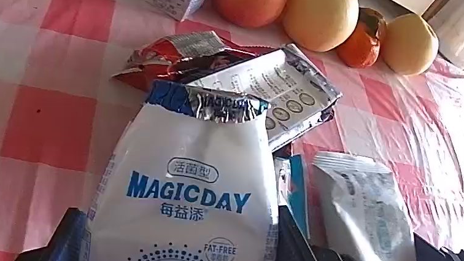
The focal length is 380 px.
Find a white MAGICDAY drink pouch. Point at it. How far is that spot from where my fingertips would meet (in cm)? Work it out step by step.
Where the fingertips would meet: at (181, 218), depth: about 13.1 cm
White MAGICDAY drink pouch: at (179, 235), depth: about 9.1 cm
Ahead = object depth - fingertip depth = 9.1 - 13.1 = -4.0 cm
Right of the fingertips: about 0.0 cm
Down from the fingertips: about -0.6 cm
Distance = sqrt(ahead^2 + right^2 + down^2) = sqrt((-4.0)^2 + 0.0^2 + (-0.6)^2) = 4.0 cm
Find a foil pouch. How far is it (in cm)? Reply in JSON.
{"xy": [278, 89], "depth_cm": 24.0}
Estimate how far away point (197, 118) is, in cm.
10.0
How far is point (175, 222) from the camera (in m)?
0.092
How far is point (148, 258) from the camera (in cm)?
9.0
